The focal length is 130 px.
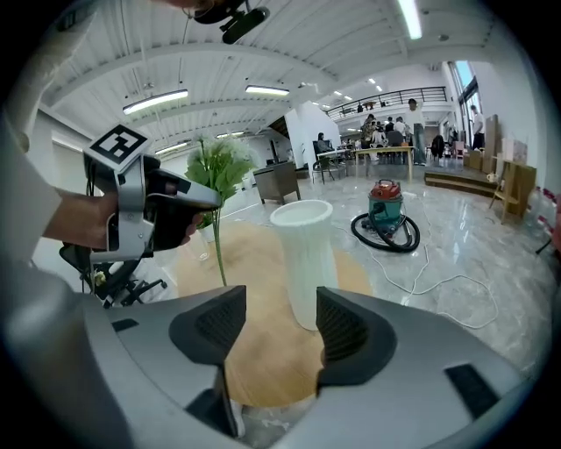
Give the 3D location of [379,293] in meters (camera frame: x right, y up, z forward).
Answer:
(0.595, -0.409, 0.626)

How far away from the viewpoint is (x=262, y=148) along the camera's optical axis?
5.62 meters

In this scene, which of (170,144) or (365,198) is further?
(170,144)

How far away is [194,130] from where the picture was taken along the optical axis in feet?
10.92

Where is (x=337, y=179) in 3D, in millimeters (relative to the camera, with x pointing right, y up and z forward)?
(1659, 1268, 3447)

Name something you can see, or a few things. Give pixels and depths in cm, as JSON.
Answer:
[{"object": "white vase", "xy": [305, 249], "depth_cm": 14.9}]

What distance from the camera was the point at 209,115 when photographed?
311.2 cm

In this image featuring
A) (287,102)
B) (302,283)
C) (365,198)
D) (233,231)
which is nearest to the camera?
(302,283)

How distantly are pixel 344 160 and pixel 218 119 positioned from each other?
14.333 ft

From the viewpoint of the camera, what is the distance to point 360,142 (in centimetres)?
251.8

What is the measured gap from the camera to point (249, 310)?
30.2 cm

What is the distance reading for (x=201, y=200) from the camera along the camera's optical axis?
0.16m

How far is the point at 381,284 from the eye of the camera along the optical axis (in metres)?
0.66

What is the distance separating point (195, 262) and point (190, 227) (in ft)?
1.59

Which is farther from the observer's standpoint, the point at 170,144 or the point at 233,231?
the point at 170,144

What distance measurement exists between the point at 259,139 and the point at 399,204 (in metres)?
6.20

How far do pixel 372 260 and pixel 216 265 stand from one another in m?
1.02

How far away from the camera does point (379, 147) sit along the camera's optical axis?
2.19 m
